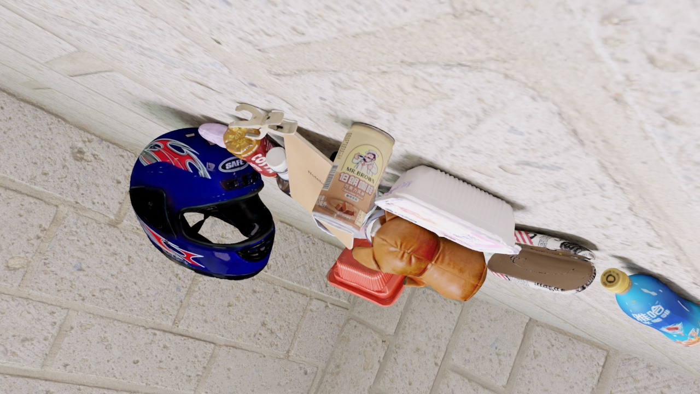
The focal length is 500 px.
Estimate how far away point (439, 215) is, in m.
0.625
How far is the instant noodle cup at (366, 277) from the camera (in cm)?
112.5
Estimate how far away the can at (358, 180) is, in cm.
57.1
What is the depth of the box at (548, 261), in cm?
71.7
